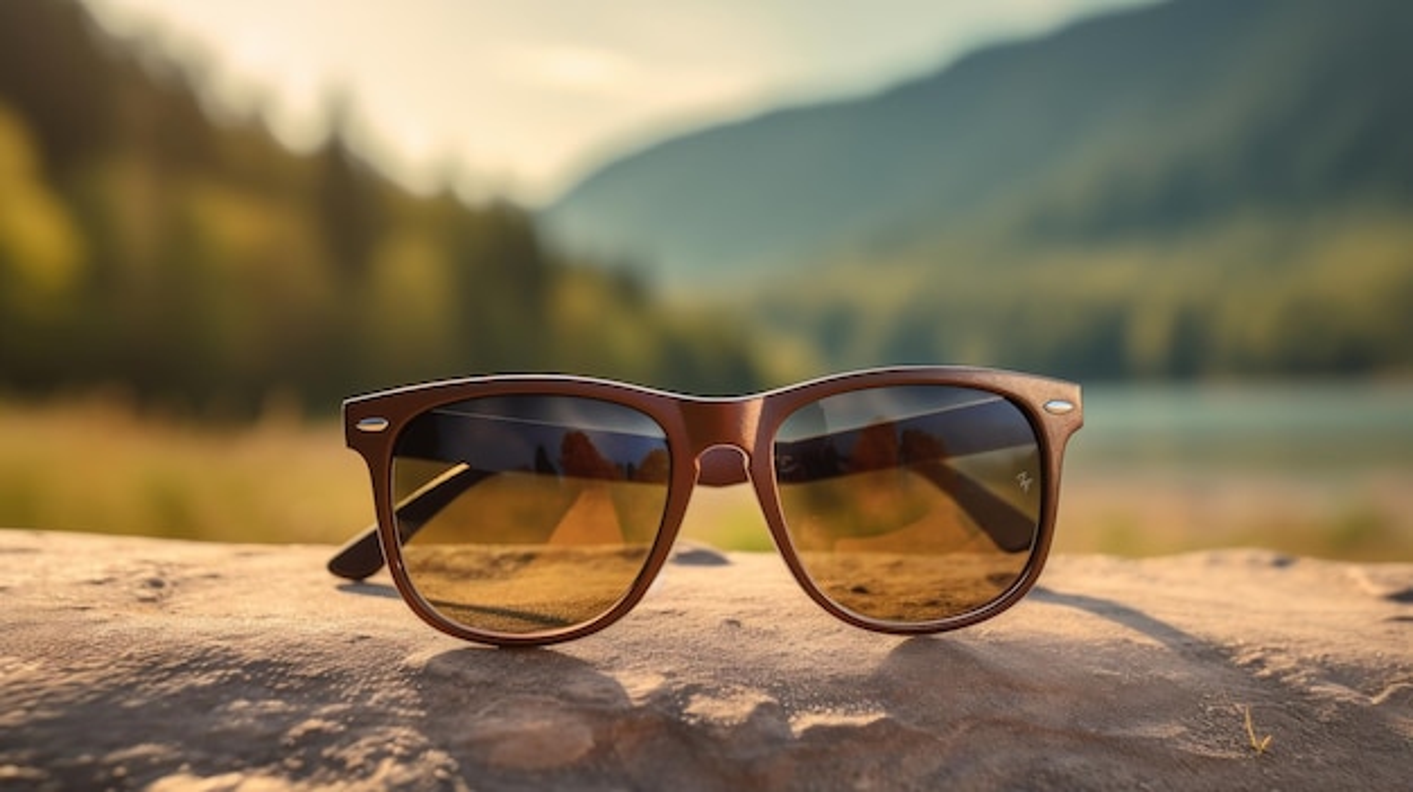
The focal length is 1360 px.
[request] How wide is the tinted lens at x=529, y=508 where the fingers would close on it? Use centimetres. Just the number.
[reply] 5
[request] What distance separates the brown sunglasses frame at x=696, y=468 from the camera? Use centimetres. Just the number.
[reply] 27
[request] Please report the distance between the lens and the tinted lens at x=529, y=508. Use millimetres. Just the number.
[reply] 267
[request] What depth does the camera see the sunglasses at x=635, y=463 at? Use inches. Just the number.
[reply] 11
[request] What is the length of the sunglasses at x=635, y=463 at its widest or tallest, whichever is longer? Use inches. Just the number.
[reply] 5
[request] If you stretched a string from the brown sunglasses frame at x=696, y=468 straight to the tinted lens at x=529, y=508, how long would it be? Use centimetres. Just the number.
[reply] 3
